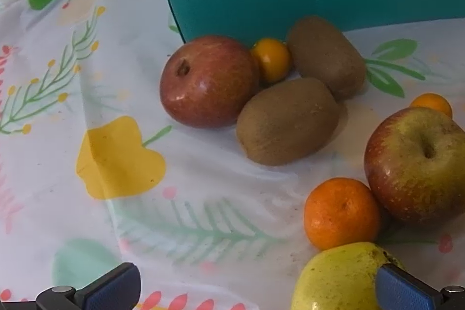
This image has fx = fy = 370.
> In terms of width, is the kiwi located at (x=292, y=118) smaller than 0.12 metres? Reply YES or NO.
YES
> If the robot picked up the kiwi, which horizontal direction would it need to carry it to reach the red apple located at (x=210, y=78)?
left
